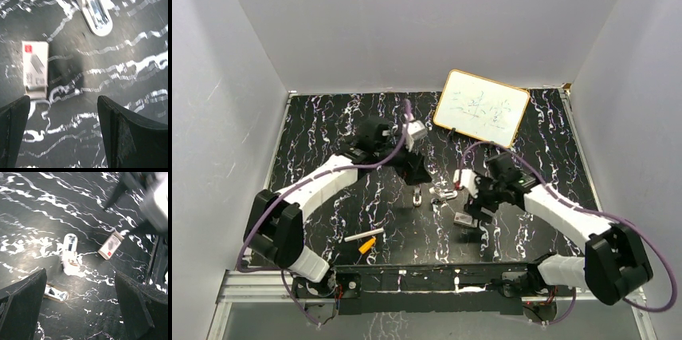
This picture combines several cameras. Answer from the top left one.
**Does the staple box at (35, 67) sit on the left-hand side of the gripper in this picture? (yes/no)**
yes

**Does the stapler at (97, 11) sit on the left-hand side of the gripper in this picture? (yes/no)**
no

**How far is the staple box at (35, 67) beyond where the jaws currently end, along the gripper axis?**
approximately 4.2 centimetres

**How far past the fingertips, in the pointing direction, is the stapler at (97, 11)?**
approximately 9.5 centimetres

